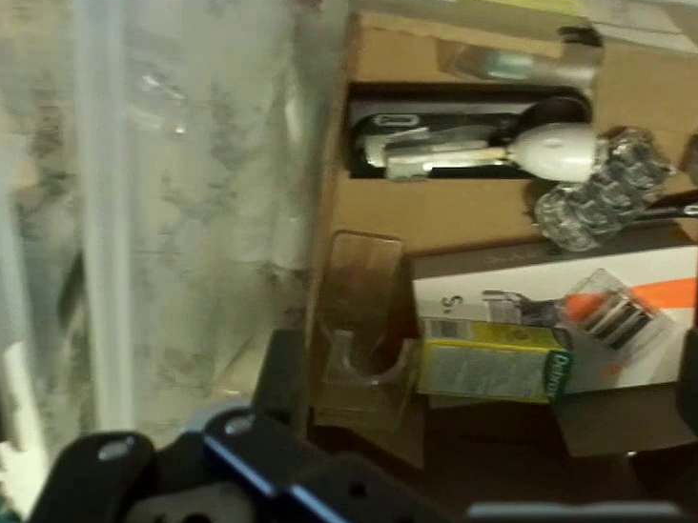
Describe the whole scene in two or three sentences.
A cardboard box on the right holds assorted small items, including a yellow-and-green carton, a white-and-orange box, clear plastic pieces and an object with a rounded white part. To the left is a pale surface with a faint grey pattern, partly behind something clear or translucent. Dark mechanical parts, probably the gripper's, show at the bottom edge.
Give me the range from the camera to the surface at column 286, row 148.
0.453 meters.
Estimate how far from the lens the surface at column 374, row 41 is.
0.412 meters.
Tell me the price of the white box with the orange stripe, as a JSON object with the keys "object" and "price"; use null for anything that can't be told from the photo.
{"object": "white box with the orange stripe", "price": null}
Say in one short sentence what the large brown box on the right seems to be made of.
It seems to be made of cardboard.
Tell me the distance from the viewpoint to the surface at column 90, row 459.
0.104 meters.
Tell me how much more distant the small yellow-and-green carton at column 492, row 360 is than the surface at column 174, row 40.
0.068 meters.
